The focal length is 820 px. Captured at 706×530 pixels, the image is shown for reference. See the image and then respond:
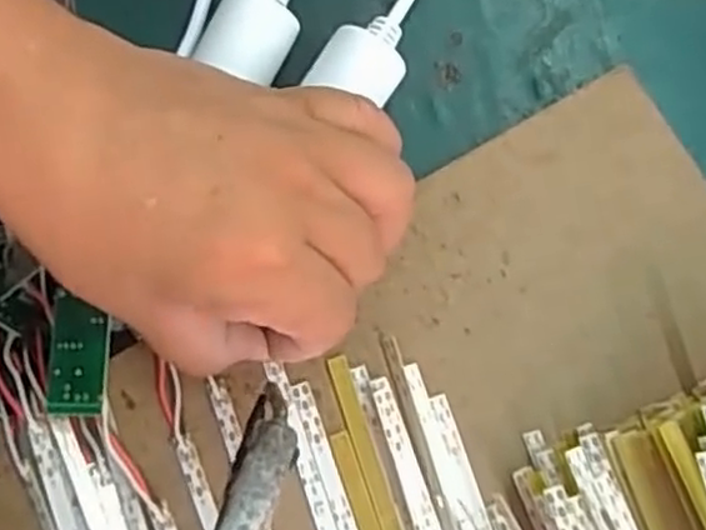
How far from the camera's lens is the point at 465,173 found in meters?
0.286

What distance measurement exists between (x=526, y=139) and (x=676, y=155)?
53mm

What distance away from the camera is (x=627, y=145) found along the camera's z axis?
0.942 ft

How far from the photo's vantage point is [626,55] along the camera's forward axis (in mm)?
293

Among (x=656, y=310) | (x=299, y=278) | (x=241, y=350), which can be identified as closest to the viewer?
(x=299, y=278)

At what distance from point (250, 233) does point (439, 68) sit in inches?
4.64

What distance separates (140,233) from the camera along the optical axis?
0.209 meters

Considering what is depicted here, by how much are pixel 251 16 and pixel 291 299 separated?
10.1cm

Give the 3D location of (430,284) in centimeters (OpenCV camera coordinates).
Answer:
(2.6, 0.6, 28.3)

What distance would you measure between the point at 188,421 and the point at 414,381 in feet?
0.244

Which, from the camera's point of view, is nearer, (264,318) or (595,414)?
(264,318)

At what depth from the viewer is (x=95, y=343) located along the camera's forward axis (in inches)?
10.33

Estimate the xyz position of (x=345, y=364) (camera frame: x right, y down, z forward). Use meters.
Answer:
(-0.002, 0.032, 0.279)

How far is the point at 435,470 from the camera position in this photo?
0.273m

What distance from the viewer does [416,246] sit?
0.283 meters

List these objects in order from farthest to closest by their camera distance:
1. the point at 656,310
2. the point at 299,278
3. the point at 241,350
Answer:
the point at 656,310 → the point at 241,350 → the point at 299,278

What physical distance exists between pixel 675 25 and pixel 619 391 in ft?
0.435

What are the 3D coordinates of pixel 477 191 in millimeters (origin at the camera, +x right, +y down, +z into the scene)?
(43, -26, 285)

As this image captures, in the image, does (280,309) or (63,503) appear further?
(63,503)

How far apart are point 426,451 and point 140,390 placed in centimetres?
9.5

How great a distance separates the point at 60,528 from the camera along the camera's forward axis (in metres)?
0.269

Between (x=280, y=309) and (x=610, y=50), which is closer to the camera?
(x=280, y=309)

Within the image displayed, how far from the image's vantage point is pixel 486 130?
29.2 cm
